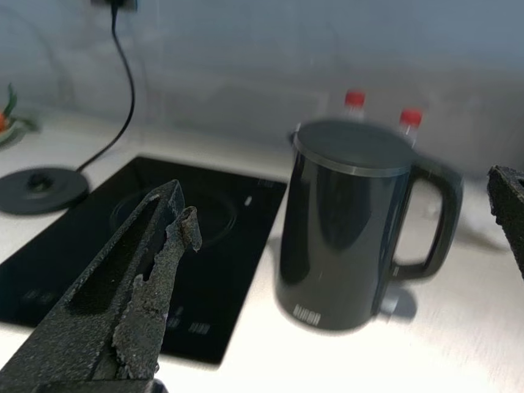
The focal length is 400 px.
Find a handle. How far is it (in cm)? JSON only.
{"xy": [428, 171], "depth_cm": 39.4}
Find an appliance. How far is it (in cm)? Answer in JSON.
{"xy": [361, 166], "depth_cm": 37.1}
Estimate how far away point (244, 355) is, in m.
0.432
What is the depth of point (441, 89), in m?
0.730
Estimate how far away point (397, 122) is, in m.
0.770
